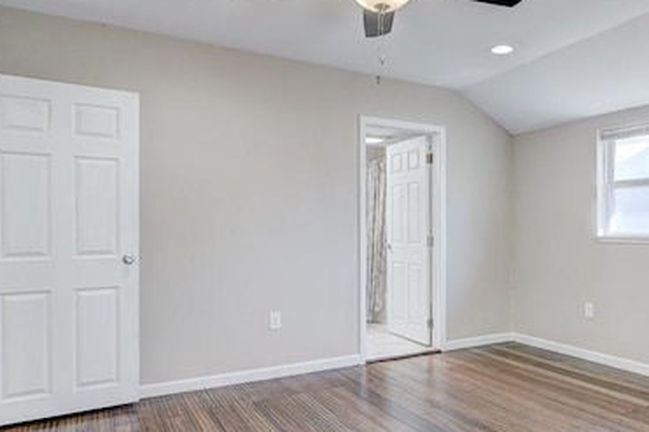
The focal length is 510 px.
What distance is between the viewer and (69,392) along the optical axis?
11.0 feet

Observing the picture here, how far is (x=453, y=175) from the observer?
4.81 m

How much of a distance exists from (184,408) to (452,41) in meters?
3.07

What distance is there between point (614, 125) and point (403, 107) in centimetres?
182

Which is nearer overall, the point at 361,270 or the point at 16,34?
the point at 16,34

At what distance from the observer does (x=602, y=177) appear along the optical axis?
4181 millimetres

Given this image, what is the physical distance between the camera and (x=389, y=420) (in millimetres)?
3029

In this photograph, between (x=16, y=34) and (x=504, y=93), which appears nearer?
(x=16, y=34)

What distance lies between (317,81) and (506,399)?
284cm

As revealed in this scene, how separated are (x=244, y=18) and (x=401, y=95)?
1698mm

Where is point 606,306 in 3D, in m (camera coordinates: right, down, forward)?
(2.42, 0.78, 4.07)

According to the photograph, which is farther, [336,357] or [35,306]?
[336,357]

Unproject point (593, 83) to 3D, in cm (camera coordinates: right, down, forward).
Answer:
(210, -103, 375)

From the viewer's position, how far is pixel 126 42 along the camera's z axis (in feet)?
12.2

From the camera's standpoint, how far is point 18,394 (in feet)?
10.6

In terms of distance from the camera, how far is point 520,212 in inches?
196

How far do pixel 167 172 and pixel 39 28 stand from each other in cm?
112

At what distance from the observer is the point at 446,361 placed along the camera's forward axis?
14.2 feet

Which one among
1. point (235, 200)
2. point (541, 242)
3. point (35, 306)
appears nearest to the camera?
point (35, 306)

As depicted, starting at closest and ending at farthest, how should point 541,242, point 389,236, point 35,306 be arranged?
1. point 35,306
2. point 541,242
3. point 389,236

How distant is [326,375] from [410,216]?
1.86 meters

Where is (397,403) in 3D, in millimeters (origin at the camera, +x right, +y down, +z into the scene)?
(504, 1251, 3330)

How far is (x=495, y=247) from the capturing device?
4.99 metres
